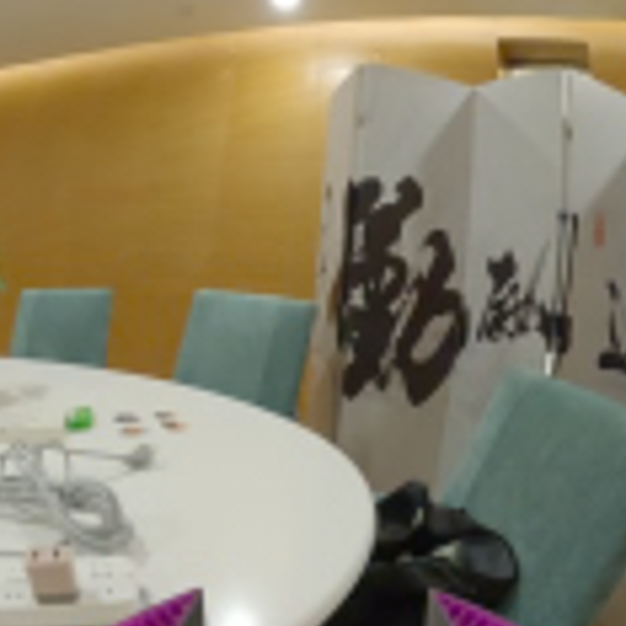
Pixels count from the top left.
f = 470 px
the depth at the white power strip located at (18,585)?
0.29 m.
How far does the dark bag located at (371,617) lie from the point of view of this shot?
0.56 m.
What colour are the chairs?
Teal
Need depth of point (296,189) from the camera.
2.68 m.
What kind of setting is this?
It is an indoor room with a round table, several chairs and a folding screen by a wood-toned wall.
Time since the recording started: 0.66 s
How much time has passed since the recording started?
0.66 s
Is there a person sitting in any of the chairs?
No, nobody is.
